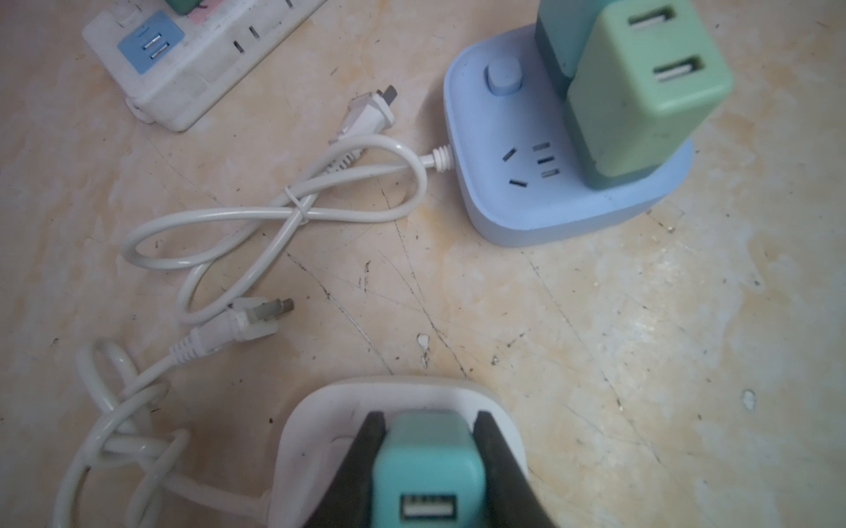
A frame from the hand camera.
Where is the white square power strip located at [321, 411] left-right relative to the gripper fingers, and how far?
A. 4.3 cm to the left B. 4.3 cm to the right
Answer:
A.
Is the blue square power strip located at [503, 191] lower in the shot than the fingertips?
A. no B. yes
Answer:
A.
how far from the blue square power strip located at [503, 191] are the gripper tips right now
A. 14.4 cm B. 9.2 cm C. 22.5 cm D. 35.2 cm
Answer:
B.
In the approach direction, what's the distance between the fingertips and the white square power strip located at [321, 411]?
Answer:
1.9 cm
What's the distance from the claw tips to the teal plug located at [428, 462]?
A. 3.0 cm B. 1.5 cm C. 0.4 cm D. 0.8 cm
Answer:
A.
